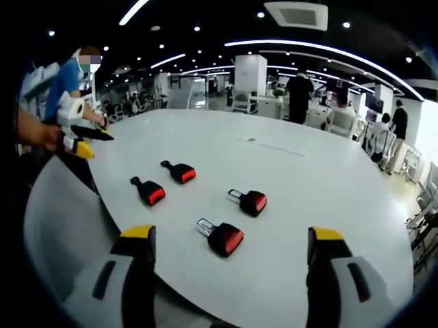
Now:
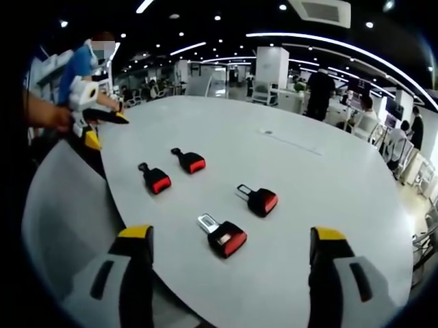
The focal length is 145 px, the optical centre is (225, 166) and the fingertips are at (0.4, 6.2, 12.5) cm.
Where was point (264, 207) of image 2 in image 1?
[255, 207]
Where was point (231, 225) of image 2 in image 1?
[228, 225]
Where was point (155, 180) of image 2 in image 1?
[149, 192]
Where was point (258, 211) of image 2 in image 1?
[250, 212]
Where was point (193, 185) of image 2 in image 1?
[186, 194]
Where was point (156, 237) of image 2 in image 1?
[158, 239]
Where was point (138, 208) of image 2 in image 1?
[135, 220]
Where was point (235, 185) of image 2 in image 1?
[225, 190]
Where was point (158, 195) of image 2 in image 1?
[154, 206]
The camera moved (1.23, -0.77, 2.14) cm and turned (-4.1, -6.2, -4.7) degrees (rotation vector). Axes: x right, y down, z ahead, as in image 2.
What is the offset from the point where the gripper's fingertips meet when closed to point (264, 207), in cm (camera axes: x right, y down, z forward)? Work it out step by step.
In image 1: (255, 207)
Lens distortion: small
With the camera's turn undone = (255, 207) rotated by (4.1, 6.2, 4.7) degrees = (268, 200)
Parallax in y = 200 - 207 = -7 px, too small to triangulate
Estimated depth ≈ 25.0 cm
Right of the camera ≈ 7.0 cm
Down from the camera ≈ 7.6 cm
Offset = (right, down, depth) - fingertips = (7.0, 7.6, 25.0) - (0.4, 6.2, 12.5) = (6.6, 1.4, 12.5) cm
If I closed now, would that point be between the fingertips? no
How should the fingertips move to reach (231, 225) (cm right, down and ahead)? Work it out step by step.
In image 1: (228, 225)
Lens distortion: too large to triangulate
Estimated depth ≈ 21.6 cm
Right of the camera ≈ 0.9 cm
Down from the camera ≈ 9.4 cm
Offset = (right, down, depth) - fingertips = (0.9, 9.4, 21.6) - (0.4, 6.2, 12.5) = (0.5, 3.2, 9.1) cm
If I closed now, would that point be between the fingertips? no
